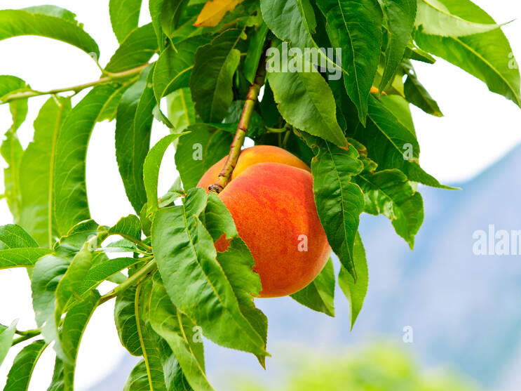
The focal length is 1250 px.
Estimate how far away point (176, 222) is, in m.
0.605
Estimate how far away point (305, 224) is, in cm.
65.2
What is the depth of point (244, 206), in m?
0.636
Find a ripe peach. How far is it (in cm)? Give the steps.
Location: (275, 217)
Opposite edges: (249, 149), (300, 289)
Apparent size = sqrt((300 - 249)**2 + (289 - 149)**2) = 149 px
Physical size ~ 7.7 cm
Depth = focal length * physical size / apparent size = 1250 * 7.7 / 149 = 64.6 cm
